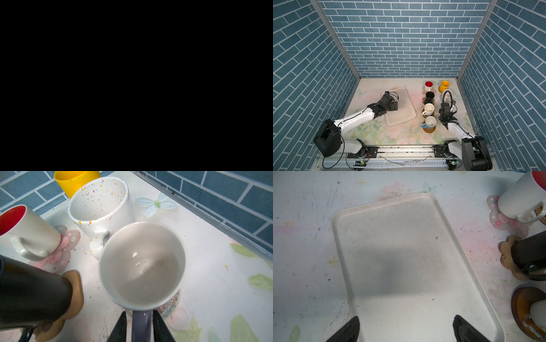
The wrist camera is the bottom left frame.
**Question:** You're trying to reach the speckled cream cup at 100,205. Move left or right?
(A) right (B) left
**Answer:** (B)

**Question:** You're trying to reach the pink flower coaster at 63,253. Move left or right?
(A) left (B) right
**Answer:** (A)

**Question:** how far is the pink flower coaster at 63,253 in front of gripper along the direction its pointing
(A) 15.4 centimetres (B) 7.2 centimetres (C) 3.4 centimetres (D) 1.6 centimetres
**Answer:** (A)

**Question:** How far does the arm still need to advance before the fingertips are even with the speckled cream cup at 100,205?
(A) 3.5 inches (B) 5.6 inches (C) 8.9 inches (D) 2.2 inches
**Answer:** (B)

